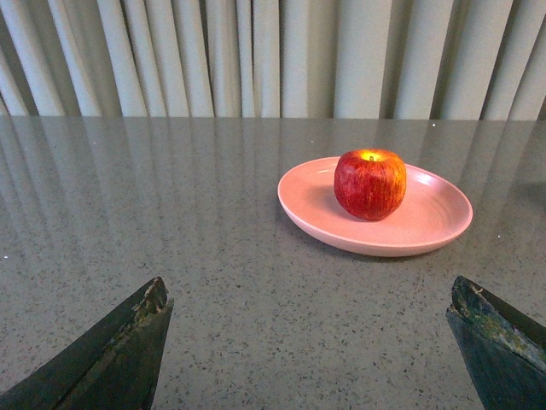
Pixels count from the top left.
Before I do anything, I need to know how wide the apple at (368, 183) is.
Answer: The span of the apple at (368, 183) from edge to edge is 69 mm.
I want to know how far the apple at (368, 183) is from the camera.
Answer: Looking through the camera, the apple at (368, 183) is about 313 mm away.
